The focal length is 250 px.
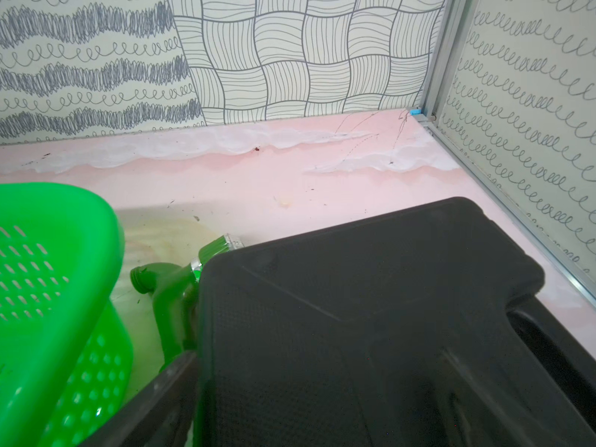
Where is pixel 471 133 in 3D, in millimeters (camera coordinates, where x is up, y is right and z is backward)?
(132, 274, -376)

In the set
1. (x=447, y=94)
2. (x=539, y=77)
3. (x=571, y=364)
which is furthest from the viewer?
(x=447, y=94)

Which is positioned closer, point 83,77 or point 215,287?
point 215,287

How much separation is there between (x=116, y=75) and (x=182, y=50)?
101 millimetres

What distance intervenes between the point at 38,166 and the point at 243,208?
0.943 feet

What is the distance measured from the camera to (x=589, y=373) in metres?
0.113

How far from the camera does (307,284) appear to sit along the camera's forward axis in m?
0.130

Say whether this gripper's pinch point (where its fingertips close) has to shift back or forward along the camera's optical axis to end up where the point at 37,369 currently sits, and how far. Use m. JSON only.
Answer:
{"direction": "back", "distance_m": 0.019}

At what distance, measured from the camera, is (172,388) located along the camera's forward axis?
8.0cm

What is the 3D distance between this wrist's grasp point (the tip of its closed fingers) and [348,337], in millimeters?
22

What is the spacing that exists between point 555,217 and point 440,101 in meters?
0.252

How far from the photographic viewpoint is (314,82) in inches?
15.79

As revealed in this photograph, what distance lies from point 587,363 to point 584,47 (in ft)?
0.907

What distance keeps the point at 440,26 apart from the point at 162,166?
17.69 inches

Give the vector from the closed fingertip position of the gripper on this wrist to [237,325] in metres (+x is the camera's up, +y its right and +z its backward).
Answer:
(0.005, -0.034, -0.022)

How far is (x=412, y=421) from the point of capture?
8.9 cm

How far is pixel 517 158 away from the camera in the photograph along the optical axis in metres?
0.303

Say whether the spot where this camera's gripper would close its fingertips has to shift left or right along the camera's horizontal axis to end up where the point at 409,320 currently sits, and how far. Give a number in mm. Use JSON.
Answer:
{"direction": "right", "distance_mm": 45}

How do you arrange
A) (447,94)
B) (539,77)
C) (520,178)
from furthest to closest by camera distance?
(447,94)
(520,178)
(539,77)

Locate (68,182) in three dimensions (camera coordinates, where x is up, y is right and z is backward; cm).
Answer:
(4.6, -27.1, -31.2)

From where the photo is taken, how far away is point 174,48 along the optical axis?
35.2cm

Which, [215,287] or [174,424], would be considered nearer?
[174,424]

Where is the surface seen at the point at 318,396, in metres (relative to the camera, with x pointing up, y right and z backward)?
(-0.062, 0.008, -0.097)

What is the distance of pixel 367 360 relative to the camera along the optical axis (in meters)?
0.104

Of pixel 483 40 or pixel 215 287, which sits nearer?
pixel 215 287

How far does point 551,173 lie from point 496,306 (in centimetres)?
26.0

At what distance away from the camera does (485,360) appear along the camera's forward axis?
100mm
